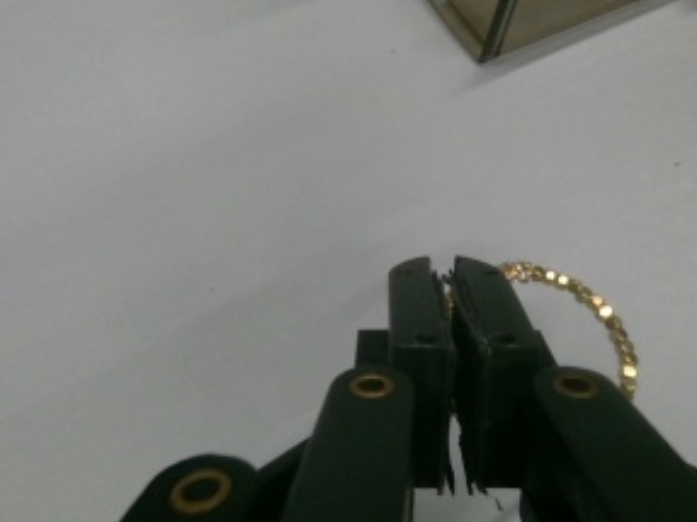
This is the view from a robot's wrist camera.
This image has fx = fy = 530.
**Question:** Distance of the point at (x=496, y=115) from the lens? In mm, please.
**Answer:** Looks like 176 mm.

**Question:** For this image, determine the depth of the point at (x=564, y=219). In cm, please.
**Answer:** 15.8 cm.

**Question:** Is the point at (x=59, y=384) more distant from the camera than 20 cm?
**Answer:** No

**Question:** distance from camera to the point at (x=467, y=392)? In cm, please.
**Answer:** Around 8.2 cm.

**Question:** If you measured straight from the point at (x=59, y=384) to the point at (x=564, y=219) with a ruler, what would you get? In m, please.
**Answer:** It's about 0.147 m.

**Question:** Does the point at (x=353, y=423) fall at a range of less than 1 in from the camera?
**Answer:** No

